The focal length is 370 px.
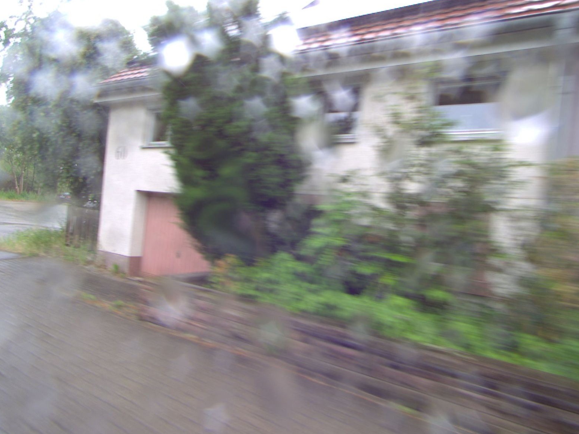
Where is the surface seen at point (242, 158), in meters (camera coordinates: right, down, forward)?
(-0.56, -0.66, 4.42)

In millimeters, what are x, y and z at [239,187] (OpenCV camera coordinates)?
(-610, -336, 4488)

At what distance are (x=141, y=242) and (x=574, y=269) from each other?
8030 millimetres

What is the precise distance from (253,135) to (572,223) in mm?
3500

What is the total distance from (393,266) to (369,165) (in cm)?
206

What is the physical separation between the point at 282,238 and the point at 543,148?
3.44 meters

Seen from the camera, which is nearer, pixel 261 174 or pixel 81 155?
pixel 261 174

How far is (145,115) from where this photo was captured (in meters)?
8.48

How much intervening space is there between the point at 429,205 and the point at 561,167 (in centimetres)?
161

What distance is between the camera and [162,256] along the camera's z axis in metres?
8.28

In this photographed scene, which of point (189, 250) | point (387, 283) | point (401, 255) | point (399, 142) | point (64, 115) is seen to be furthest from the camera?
point (64, 115)

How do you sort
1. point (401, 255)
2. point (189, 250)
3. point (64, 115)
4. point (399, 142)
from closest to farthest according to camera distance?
point (401, 255) < point (399, 142) < point (189, 250) < point (64, 115)

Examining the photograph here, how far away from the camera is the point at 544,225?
353 centimetres

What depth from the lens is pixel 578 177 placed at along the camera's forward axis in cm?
336

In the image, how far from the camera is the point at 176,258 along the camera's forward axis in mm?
8053

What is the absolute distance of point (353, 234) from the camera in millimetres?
4183

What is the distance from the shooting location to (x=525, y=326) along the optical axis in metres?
3.54

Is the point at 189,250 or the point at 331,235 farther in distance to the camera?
the point at 189,250

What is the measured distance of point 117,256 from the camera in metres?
8.66

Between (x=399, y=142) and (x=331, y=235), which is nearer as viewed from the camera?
(x=331, y=235)

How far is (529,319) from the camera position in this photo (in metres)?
3.54

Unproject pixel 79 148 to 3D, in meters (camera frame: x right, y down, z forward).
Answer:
(-5.35, -1.67, 9.46)

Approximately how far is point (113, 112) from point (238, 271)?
6.42 m
